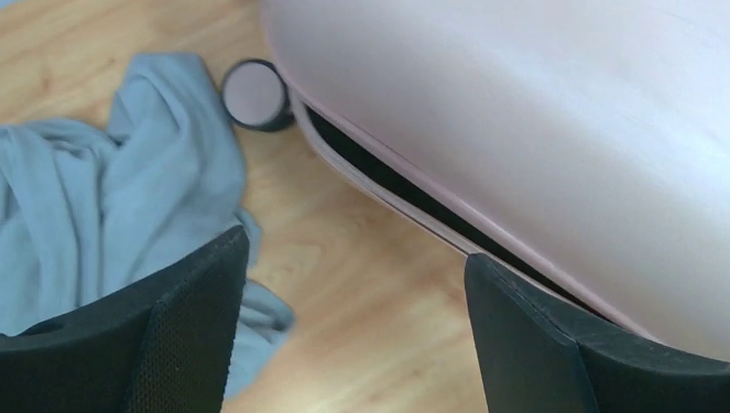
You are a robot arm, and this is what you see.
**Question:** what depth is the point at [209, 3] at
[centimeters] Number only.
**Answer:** 42.0

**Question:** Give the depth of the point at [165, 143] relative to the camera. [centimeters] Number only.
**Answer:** 35.8

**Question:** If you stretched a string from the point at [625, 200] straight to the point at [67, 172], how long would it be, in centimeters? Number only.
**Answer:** 35.1

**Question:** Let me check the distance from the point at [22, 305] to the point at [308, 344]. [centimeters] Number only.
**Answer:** 22.0

